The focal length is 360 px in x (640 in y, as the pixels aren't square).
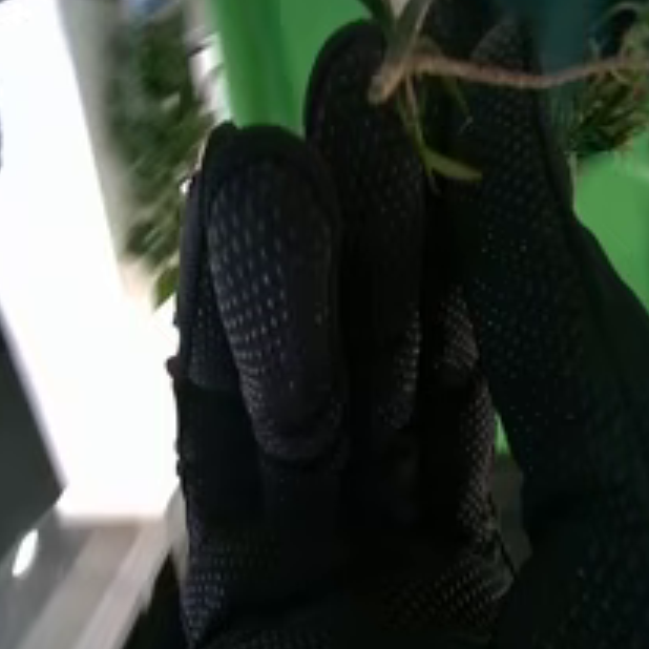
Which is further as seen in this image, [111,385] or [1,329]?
[111,385]

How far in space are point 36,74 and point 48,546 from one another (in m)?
2.208

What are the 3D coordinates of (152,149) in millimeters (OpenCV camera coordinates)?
(-1124, -645, 2356)

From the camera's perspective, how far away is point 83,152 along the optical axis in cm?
228.2

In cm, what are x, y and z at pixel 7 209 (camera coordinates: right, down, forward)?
(-210.7, -43.1, 241.4)

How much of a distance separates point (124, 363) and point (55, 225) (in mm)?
665

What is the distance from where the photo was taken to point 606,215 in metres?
1.166

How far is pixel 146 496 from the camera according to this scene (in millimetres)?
2832

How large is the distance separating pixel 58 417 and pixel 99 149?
1231 millimetres

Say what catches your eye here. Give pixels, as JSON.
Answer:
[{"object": "thin brown stem", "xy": [515, 77]}]

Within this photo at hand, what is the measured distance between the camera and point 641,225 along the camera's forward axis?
3.622ft

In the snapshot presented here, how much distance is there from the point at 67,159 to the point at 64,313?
0.624 meters

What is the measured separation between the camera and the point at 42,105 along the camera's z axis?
224.2 cm

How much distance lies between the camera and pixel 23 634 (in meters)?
2.659

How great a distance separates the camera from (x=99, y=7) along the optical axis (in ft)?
7.194

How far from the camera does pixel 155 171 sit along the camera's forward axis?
238.3cm

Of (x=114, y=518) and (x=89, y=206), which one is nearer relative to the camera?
(x=89, y=206)

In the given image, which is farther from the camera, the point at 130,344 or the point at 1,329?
the point at 130,344
